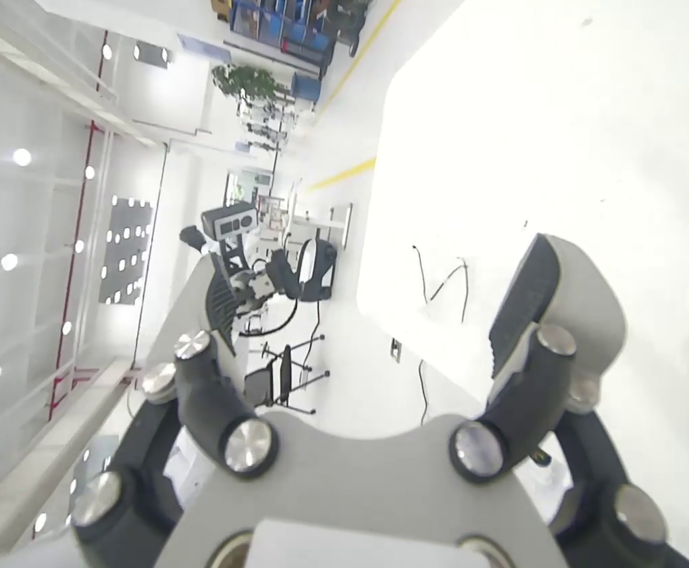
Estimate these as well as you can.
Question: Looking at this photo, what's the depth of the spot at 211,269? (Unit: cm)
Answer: 11.2 centimeters, roughly.

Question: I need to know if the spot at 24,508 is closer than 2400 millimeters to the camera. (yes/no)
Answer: No.

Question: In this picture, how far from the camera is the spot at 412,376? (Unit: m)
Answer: Approximately 1.715 meters.

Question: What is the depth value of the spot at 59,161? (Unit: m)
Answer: Close to 5.502 meters.

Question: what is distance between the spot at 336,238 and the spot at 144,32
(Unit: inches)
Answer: Around 185.6 inches, point to point.

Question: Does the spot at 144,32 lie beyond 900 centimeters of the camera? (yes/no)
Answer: No.

